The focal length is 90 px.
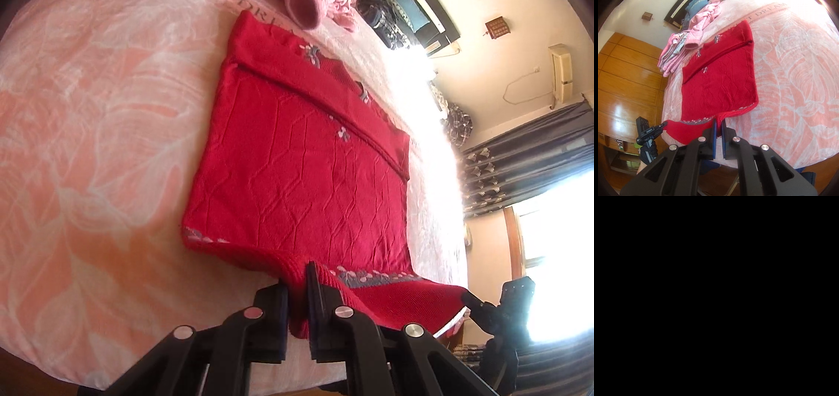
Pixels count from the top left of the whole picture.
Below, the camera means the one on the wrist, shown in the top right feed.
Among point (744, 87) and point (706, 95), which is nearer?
point (744, 87)

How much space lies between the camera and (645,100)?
4.628 feet

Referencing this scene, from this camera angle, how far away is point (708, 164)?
0.443 metres

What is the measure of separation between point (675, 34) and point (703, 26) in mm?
262

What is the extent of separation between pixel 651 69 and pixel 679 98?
1.801m

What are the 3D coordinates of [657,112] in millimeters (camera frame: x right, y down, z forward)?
(-1251, 275, 1558)

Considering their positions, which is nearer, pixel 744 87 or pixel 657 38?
pixel 744 87

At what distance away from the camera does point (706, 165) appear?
43.1 centimetres

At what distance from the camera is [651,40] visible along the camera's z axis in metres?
1.524

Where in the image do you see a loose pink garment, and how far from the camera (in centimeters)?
(700, 30), 57.0 centimeters

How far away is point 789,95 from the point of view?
0.165 m

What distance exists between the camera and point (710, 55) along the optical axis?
1.299 feet

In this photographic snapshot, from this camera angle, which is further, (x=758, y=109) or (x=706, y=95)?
(x=706, y=95)

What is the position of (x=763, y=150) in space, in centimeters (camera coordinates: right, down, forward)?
(3.9, 4.5, 6.5)

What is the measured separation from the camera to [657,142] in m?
1.416

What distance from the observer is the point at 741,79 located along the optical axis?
0.862ft

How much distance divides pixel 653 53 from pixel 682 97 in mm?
2187

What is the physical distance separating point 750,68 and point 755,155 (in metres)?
0.239
